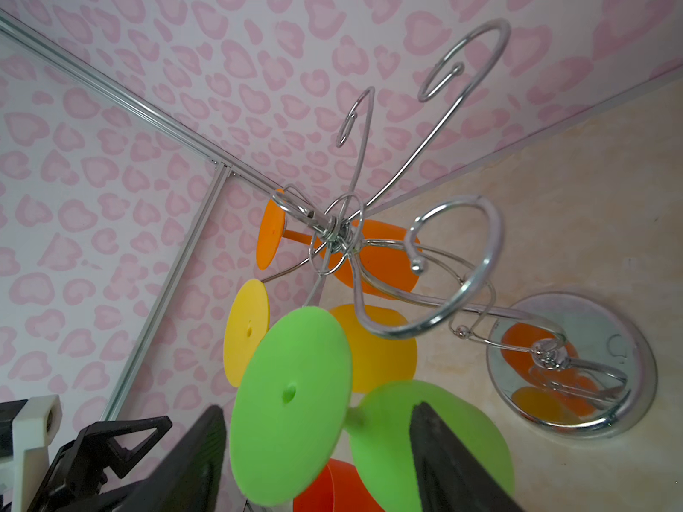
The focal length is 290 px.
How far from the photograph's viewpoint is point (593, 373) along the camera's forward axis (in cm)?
31.1

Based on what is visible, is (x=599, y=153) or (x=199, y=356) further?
(x=199, y=356)

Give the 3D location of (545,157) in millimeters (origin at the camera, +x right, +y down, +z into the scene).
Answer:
(306, -140, 469)

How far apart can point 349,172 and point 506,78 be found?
1.197 feet

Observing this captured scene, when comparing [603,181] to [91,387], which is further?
[91,387]

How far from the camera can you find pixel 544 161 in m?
0.469

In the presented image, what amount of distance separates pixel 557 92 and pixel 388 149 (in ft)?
0.922

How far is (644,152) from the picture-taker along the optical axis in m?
0.373

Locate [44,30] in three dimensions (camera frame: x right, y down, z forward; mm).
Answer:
(-655, -468, 571)

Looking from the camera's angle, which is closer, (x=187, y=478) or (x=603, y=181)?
(x=187, y=478)

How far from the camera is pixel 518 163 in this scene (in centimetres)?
50.1

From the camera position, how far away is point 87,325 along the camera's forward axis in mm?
588

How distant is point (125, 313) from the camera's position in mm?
631

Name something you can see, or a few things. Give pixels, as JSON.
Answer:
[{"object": "wine glass rack", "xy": [335, 231]}, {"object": "green wine glass", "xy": [292, 399]}]

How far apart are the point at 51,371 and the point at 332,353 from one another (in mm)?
769

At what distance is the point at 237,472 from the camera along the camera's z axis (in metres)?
0.118

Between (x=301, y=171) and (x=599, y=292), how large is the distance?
64.8cm

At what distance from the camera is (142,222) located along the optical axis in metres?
0.677
